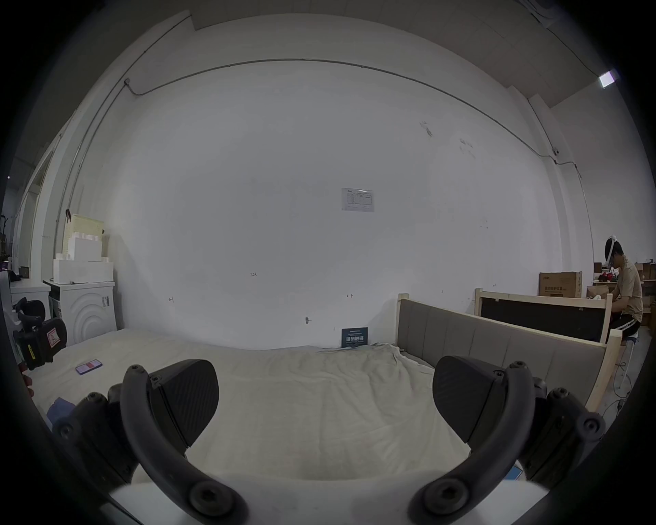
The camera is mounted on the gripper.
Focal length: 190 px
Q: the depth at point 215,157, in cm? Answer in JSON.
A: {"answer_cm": 114.3}
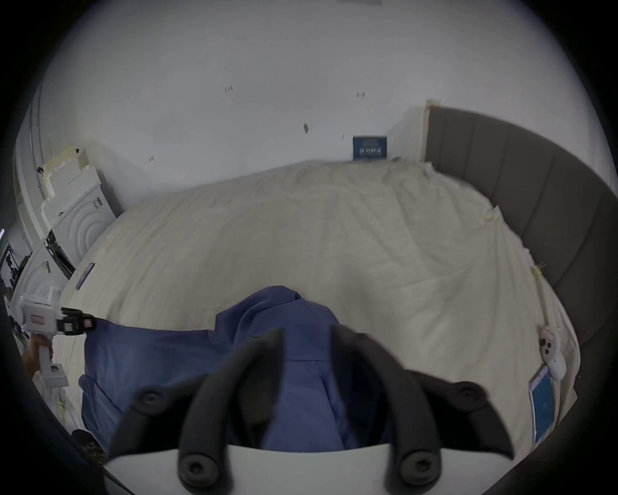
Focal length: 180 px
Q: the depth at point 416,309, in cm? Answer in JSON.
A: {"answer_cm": 23.1}
